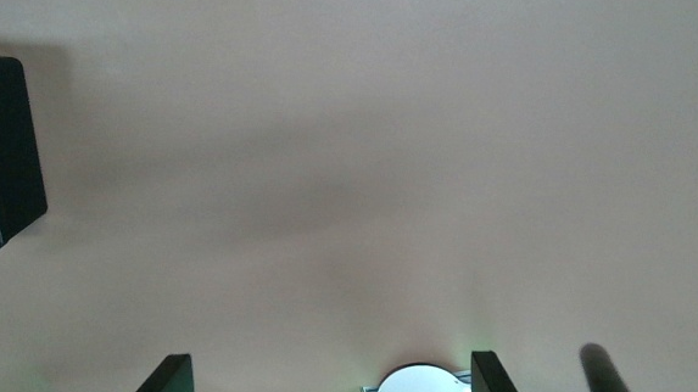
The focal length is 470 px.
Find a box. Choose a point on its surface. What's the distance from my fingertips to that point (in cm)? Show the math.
Where the fingertips would meet: pixel (332, 359), depth ~ 16.4 cm
Box: pixel (1, 150), depth ~ 58.2 cm
Forward = object depth - fingertip depth = 58.2 - 16.4 = 41.8 cm
Right of the fingertips ~ -44.0 cm
Down from the fingertips ~ -10.7 cm
Total distance = sqrt(forward**2 + right**2 + down**2) = sqrt(41.8**2 + (-44.0)**2 + (-10.7)**2) = 61.6 cm
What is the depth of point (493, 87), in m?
0.598
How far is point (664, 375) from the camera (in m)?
0.731
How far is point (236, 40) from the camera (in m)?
0.593
